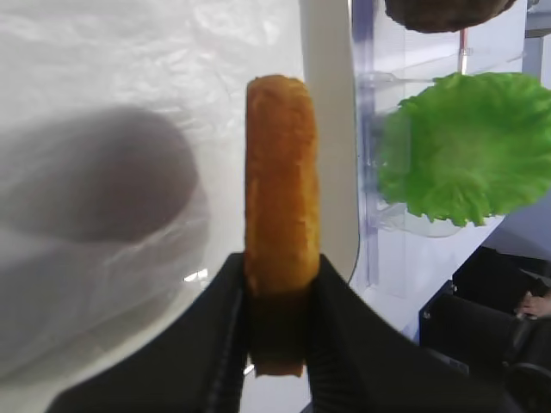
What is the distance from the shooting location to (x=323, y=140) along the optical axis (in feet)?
0.806

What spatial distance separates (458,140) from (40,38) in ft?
0.782

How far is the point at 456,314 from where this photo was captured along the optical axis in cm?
46.9

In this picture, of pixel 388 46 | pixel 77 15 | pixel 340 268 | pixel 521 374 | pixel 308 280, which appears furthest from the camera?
pixel 521 374

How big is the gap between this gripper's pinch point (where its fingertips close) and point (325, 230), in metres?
0.149

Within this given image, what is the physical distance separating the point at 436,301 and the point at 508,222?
2.218 metres

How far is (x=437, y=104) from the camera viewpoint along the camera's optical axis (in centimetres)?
26.7

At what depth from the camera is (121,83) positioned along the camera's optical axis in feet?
0.543

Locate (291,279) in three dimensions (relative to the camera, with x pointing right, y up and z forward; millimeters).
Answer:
(4, -22, 100)

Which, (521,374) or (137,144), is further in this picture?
(521,374)

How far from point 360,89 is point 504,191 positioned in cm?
12.1

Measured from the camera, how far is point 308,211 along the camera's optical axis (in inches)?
3.93

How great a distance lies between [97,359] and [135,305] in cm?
2.5

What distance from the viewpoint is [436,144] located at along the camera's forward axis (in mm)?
280

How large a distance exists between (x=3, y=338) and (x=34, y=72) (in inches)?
3.64

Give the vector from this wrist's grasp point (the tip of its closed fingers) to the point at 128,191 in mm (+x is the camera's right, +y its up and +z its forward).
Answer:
(-62, 26, 52)

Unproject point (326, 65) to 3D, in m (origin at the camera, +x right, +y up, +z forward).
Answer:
(0.027, 0.065, 0.229)

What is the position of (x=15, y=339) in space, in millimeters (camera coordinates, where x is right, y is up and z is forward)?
(-93, -54, 151)

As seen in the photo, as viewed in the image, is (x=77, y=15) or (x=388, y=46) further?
(x=388, y=46)

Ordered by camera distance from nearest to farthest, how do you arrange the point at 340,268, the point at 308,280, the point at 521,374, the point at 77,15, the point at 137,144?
the point at 308,280 < the point at 77,15 < the point at 137,144 < the point at 340,268 < the point at 521,374

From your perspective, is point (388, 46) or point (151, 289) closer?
point (151, 289)

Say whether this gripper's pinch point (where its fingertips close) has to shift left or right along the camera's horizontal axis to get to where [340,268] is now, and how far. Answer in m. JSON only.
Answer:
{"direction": "right", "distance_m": 0.040}

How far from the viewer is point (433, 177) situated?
292 millimetres

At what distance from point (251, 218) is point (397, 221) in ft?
0.762

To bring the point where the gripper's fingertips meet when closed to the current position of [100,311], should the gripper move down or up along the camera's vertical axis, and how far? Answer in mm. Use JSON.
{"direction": "down", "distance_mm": 23}

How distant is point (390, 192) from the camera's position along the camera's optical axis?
309mm

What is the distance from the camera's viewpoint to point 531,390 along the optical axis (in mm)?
401
